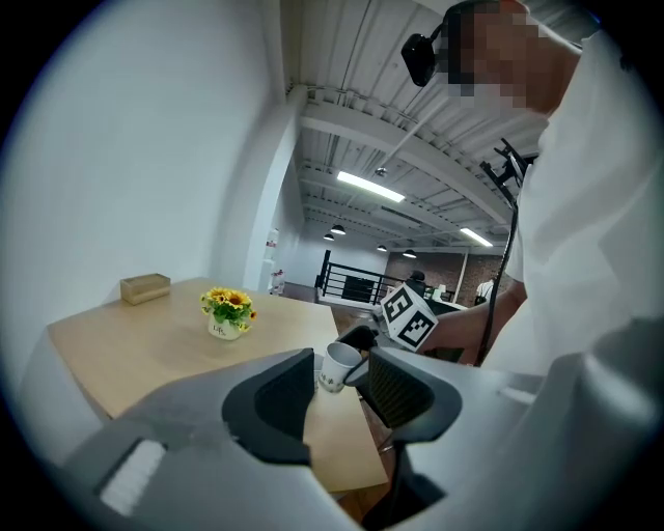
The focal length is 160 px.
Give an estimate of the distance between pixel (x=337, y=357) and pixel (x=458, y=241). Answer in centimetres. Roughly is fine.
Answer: 556 centimetres.
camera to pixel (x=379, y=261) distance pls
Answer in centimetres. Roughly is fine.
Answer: 479 centimetres.
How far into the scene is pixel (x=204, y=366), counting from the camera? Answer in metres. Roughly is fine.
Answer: 0.30 metres.
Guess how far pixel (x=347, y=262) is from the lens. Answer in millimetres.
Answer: 4686 millimetres.
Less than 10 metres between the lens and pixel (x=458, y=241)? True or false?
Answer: True.
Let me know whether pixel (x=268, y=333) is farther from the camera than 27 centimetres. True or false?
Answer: True.
